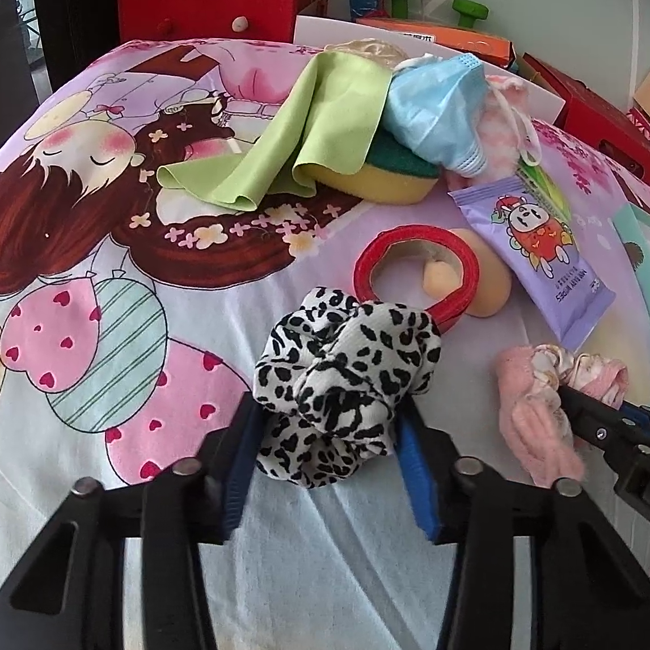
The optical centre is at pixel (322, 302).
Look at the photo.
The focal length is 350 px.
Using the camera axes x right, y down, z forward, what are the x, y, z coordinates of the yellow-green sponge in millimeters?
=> (28, -72, 174)
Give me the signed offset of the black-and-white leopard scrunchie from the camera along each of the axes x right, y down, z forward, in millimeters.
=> (7, 16, 96)
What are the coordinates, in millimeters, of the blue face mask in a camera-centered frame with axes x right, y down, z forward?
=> (58, -108, 157)
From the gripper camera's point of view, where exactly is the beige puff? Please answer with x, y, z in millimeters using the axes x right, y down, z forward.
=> (84, -17, 162)
